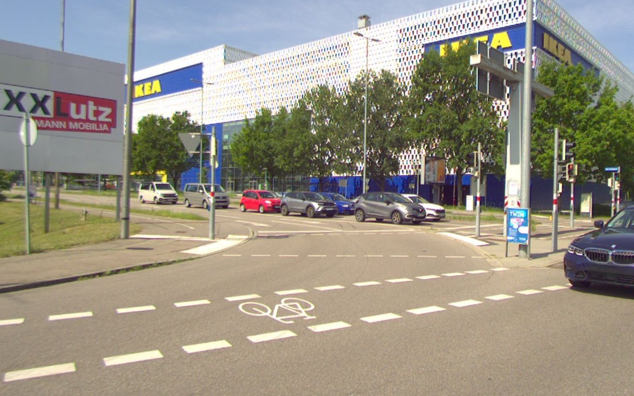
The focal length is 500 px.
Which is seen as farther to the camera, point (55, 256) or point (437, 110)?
point (437, 110)

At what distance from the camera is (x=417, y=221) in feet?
83.4

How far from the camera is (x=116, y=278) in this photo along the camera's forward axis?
8942 mm

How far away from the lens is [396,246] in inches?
581

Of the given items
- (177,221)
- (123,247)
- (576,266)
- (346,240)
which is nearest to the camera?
(576,266)

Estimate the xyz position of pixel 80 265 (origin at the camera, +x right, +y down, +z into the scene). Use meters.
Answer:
(-4.39, 1.22, 9.85)

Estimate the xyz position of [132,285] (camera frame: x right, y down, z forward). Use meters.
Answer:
(-2.96, 1.36, 8.44)

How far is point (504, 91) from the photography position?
18136mm

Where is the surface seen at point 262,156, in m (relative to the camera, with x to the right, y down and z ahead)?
(-8.19, -6.06, 77.82)

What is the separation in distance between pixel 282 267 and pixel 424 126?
4985 cm

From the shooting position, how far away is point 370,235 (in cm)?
1806

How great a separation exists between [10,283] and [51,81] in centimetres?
1272

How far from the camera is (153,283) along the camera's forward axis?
8557 millimetres

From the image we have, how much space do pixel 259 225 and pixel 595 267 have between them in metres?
16.8

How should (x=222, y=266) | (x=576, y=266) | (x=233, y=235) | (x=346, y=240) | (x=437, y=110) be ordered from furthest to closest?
1. (x=437, y=110)
2. (x=233, y=235)
3. (x=346, y=240)
4. (x=222, y=266)
5. (x=576, y=266)

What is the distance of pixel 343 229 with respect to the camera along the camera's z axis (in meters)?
20.6

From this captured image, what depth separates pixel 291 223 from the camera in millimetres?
24938

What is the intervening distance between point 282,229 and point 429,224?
25.3 feet

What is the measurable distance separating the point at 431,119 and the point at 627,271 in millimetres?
51596

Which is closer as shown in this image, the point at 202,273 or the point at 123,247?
the point at 202,273

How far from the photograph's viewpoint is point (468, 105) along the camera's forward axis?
54384 millimetres

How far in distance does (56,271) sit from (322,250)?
6.45 meters

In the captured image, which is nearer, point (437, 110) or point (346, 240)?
point (346, 240)
